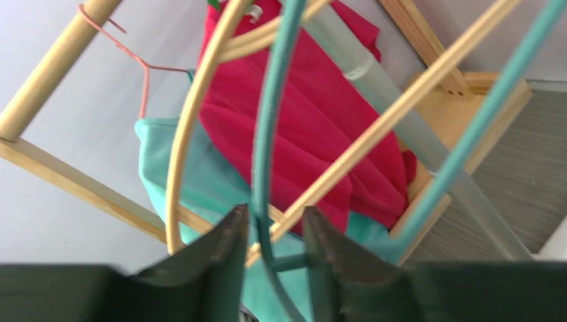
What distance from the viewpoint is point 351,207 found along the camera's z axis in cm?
46.1

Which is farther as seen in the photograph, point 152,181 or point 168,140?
point 168,140

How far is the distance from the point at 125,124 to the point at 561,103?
705mm

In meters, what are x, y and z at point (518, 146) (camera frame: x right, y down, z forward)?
(0.364, -0.022, 0.505)

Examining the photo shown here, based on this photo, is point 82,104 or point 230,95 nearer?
point 230,95

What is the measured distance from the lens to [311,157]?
0.388 meters

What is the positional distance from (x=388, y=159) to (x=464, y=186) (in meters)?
0.277

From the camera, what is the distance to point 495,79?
0.553 meters

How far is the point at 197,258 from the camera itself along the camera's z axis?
0.083m

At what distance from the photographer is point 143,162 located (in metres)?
0.276

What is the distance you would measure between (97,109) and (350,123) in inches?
16.78

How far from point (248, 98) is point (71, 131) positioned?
0.363 meters

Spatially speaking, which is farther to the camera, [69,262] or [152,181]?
[69,262]

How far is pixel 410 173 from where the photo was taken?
616mm

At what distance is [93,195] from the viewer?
427 mm

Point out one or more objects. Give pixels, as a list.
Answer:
- teal hanger (266,123)

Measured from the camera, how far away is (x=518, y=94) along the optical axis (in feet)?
1.750

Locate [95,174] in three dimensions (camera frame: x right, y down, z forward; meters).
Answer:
(-0.339, 0.025, 0.584)
